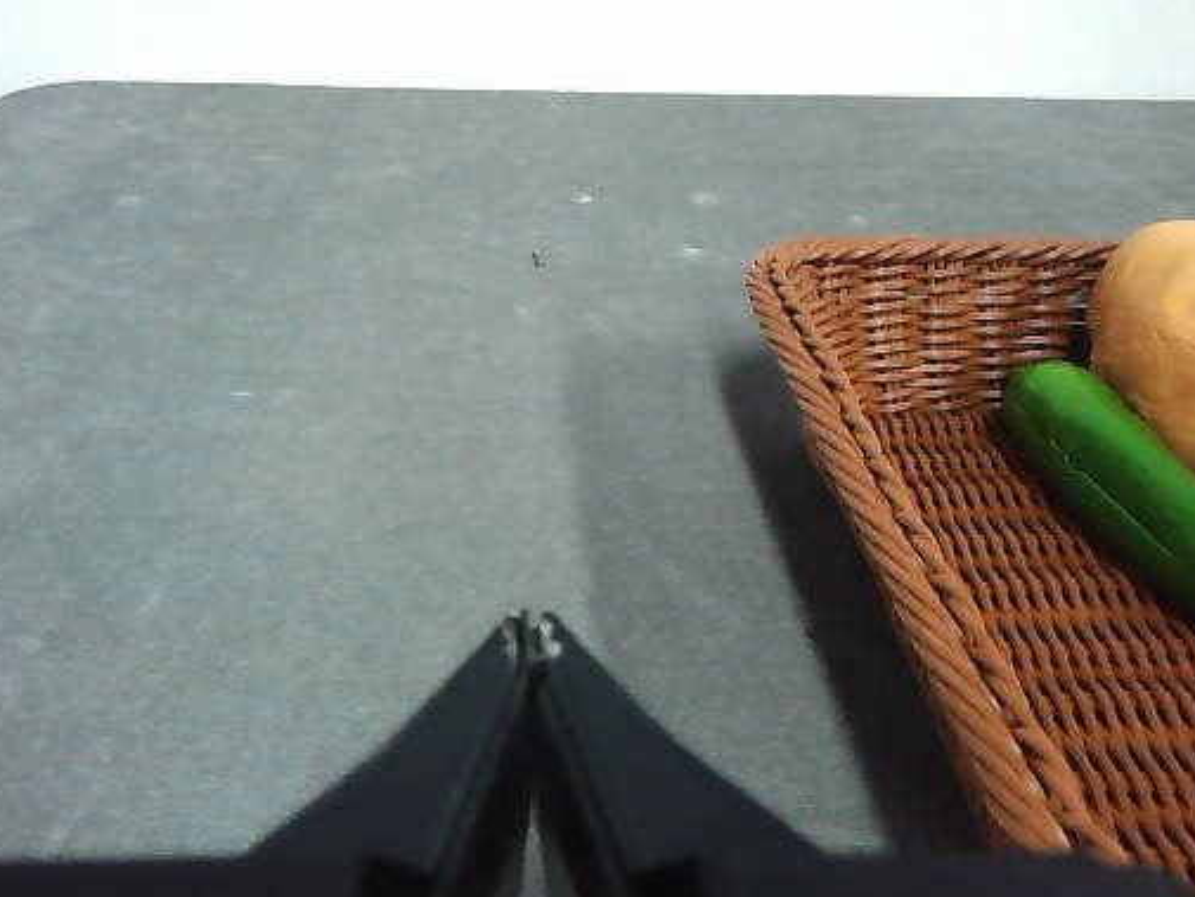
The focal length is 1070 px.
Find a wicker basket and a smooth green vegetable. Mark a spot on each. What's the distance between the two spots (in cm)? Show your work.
Wicker basket: pixel (1106, 727), depth ≈ 26.2 cm
Smooth green vegetable: pixel (1094, 453), depth ≈ 31.5 cm
Offset across the image ≈ 7.0 cm
Depth offset = 31.5 − 26.2 = 5.3 cm
Total distance = √(offset across the image² + depth offset²) = √(7.0² + 5.3²) = 8.8 cm
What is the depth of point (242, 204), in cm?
55.5
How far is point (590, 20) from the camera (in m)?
0.721
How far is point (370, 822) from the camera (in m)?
0.083
